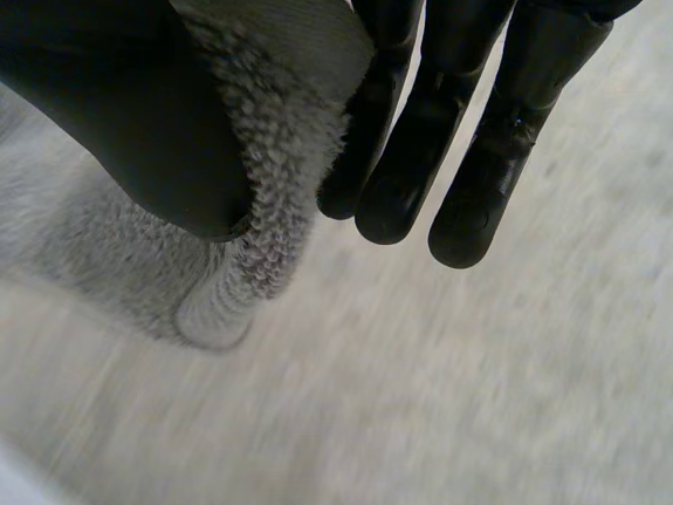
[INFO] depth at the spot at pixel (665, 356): 0.466 metres
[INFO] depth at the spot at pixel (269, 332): 0.534 metres
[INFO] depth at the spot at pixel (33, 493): 0.503 metres
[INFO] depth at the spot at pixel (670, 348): 0.467 metres
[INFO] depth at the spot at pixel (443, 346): 0.502 metres
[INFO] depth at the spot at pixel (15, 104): 0.669 metres
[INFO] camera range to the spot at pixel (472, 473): 0.470 metres
